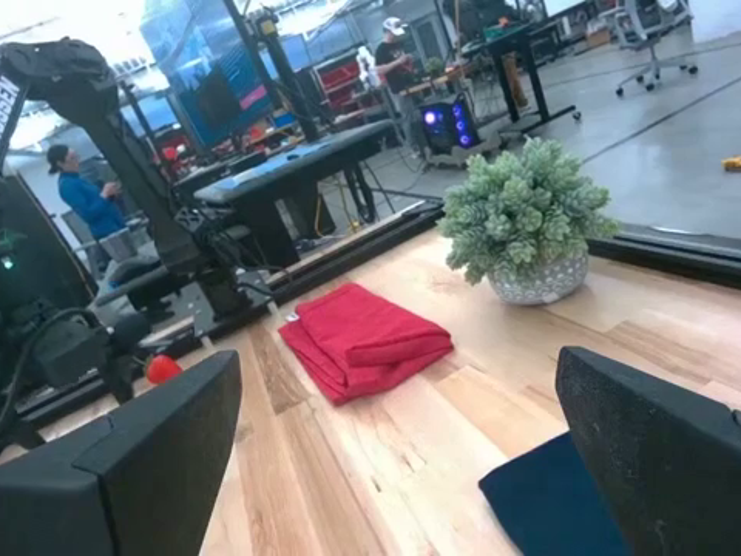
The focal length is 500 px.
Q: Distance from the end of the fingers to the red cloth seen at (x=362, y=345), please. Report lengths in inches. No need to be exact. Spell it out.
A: Fourteen inches
